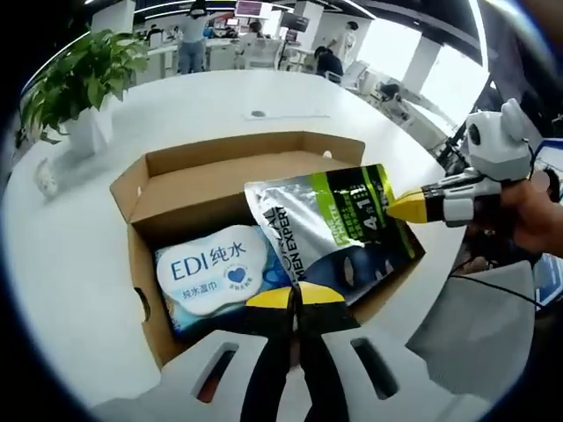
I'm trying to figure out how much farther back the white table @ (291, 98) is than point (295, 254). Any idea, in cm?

45.5

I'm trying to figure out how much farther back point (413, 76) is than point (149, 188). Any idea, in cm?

298.2

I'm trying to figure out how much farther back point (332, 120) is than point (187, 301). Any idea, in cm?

42.3

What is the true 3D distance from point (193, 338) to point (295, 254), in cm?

12.8

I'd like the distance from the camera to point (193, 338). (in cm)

12.1

